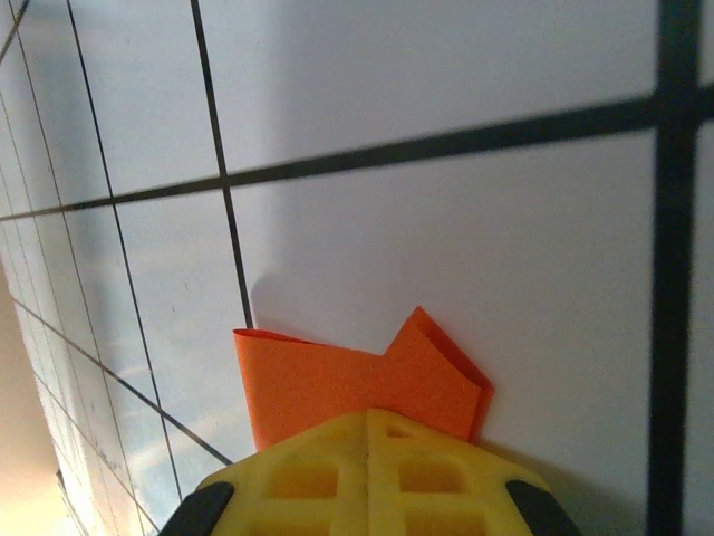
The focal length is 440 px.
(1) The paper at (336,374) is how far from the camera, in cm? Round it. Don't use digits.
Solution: Ten centimetres
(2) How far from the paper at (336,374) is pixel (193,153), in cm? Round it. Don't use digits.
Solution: Eight centimetres
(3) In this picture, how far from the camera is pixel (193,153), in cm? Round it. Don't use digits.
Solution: Thirteen centimetres
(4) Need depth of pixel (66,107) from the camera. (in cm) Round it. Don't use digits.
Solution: Twenty-one centimetres
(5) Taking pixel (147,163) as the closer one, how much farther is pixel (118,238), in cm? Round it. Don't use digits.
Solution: Four centimetres
